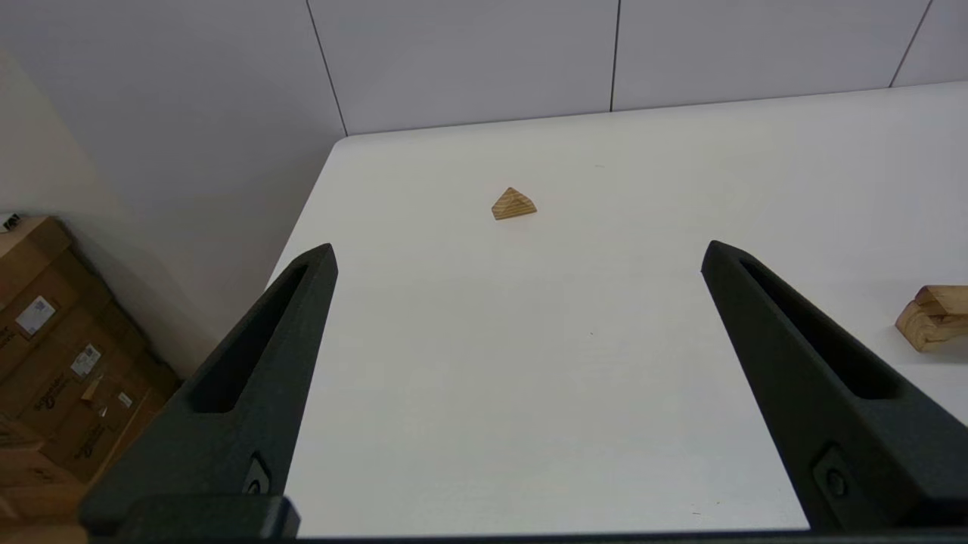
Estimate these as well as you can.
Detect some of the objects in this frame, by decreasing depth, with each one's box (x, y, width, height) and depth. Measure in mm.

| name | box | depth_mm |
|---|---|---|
| brown cardboard box | [134, 351, 45, 48] | 1149 |
| brown cardboard box | [0, 403, 119, 84] | 937 |
| brown cardboard box | [0, 250, 94, 129] | 869 |
| brown cardboard box | [0, 282, 131, 164] | 862 |
| brown cardboard box | [0, 217, 70, 93] | 832 |
| wooden triangle block | [492, 187, 45, 34] | 547 |
| wooden block | [895, 301, 73, 51] | 367 |

